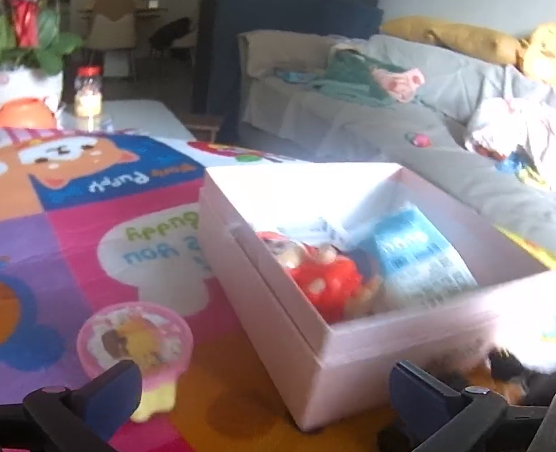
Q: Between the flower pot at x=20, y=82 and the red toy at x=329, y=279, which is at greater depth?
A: The flower pot is further.
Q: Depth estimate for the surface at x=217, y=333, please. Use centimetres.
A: Estimated at 26.2cm.
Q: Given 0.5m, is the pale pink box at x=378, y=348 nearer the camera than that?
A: yes
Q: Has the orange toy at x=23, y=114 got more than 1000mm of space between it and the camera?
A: no
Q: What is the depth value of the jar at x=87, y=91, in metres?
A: That's 1.121m.
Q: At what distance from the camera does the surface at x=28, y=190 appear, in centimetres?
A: I'd say 36.7cm.
